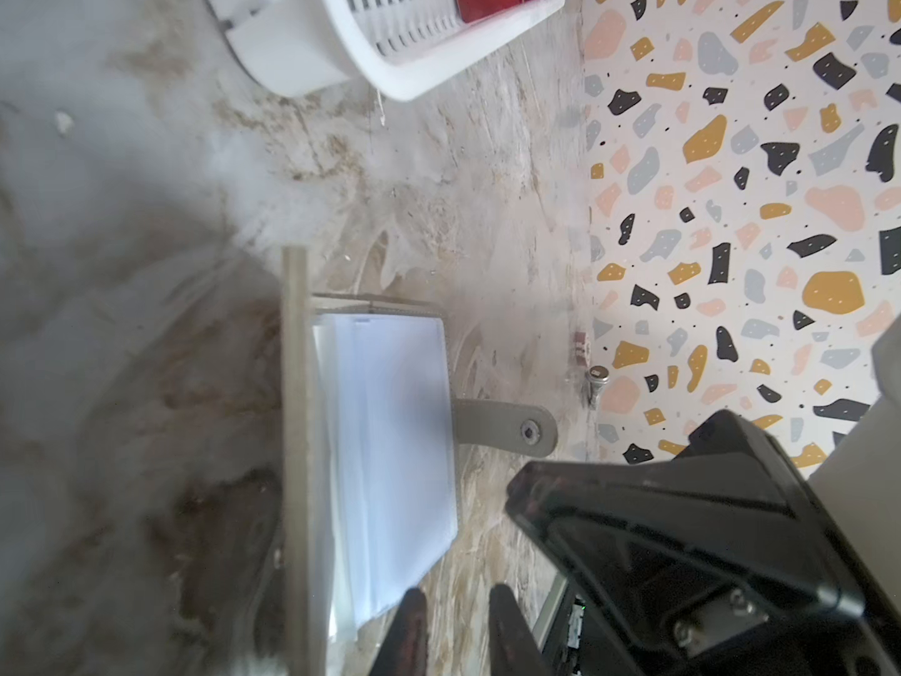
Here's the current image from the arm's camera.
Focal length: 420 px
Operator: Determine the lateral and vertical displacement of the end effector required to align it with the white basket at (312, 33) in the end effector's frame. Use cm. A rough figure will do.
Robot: left 3; up 11
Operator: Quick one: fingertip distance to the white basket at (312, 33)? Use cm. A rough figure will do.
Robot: 12
